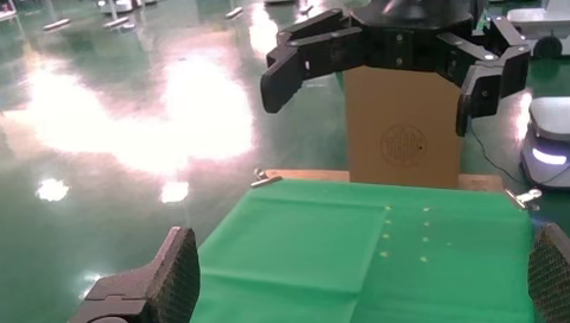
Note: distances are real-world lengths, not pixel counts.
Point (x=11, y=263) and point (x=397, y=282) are 2172 mm apart.
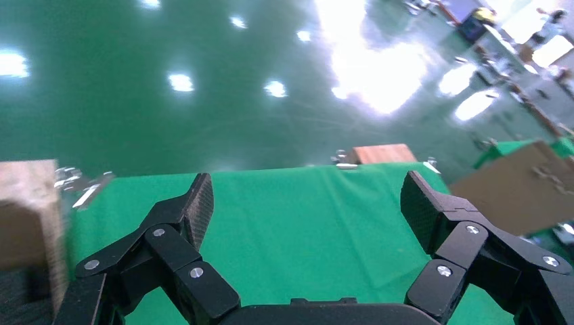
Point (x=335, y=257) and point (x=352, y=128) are 1872 mm apart.
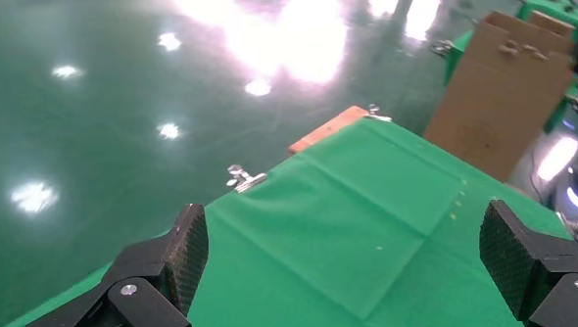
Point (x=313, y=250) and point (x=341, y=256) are 51 mm apart.
